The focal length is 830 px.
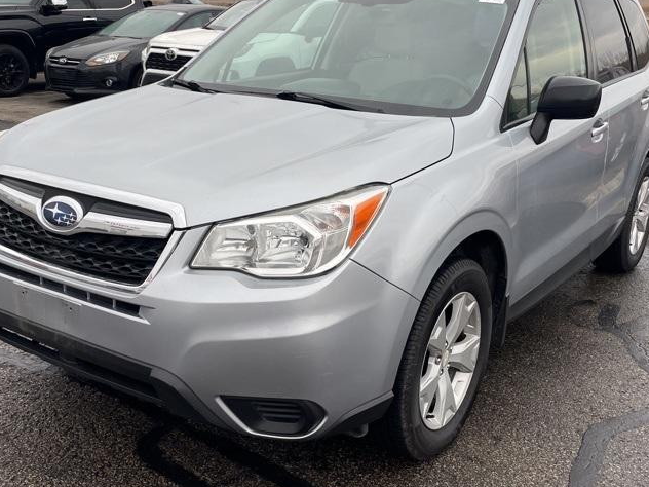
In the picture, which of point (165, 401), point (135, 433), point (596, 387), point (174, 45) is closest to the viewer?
point (165, 401)

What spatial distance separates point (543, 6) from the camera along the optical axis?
3.95 metres

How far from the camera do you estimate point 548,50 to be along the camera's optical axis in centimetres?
392

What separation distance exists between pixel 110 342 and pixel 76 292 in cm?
22

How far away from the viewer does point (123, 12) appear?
14.5m

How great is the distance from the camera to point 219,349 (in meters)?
2.46

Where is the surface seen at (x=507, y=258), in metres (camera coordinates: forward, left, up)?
(3.35, -0.73, -0.06)

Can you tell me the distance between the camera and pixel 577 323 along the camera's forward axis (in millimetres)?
4646

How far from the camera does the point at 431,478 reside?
10.0 ft

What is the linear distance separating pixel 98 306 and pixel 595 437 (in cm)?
206

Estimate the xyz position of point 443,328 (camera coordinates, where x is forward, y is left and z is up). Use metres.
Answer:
(3.03, -0.43, -0.31)

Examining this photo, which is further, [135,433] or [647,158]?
[647,158]

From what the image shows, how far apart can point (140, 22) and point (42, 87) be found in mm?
2738

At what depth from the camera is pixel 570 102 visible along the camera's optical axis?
335 centimetres

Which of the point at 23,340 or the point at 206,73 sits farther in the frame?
the point at 206,73

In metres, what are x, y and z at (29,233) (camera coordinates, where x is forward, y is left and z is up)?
(2.82, 1.01, 0.03)

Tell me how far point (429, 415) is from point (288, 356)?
2.80 ft

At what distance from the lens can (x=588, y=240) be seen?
4.34 meters

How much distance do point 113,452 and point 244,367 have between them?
0.92m

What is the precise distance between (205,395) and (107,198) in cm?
69

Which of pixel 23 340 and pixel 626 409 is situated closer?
pixel 23 340

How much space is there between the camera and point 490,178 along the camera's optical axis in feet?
10.4

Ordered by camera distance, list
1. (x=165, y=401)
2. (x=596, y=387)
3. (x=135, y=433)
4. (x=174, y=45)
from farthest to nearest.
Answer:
(x=174, y=45) → (x=596, y=387) → (x=135, y=433) → (x=165, y=401)
